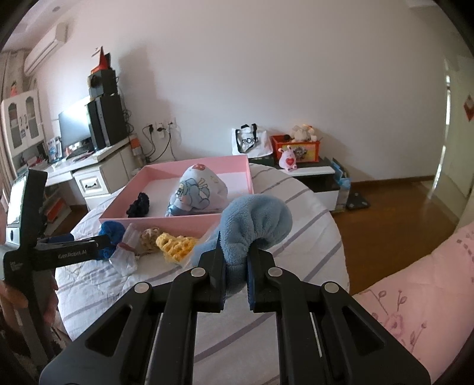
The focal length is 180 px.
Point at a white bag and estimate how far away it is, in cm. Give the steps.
Position in the image: (252, 142)
Edge pixels: (232, 143), (269, 139)
Span in pixels = √((269 - 232)² + (143 - 139)²) = 37 px
Actual span ≈ 29.2 cm
Distance = focal length × actual span / span in pixels = 180 × 29.2 / 37 = 142.1 cm
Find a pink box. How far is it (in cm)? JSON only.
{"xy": [157, 181], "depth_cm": 49.9}
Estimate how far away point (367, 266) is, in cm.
92.4
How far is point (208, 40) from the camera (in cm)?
104.8
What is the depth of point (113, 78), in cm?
103.6
